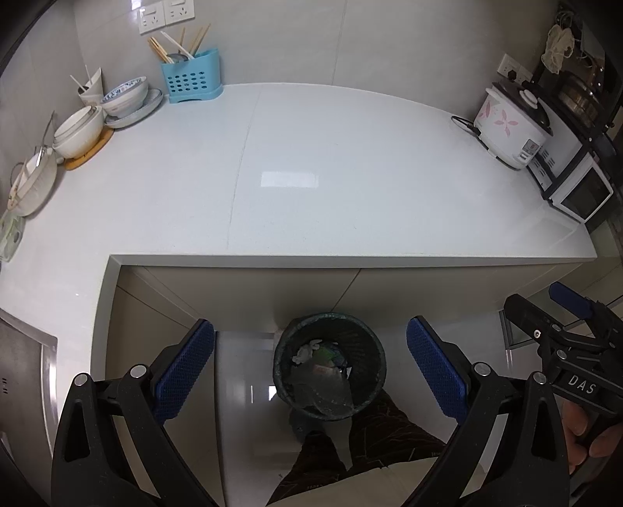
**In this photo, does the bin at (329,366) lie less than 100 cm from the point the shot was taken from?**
Yes

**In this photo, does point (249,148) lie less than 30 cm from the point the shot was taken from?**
No

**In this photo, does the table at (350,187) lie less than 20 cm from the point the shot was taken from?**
No

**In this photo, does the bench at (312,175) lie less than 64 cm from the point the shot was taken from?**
Yes

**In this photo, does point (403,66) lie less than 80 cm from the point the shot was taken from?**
Yes

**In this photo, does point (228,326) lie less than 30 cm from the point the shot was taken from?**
No

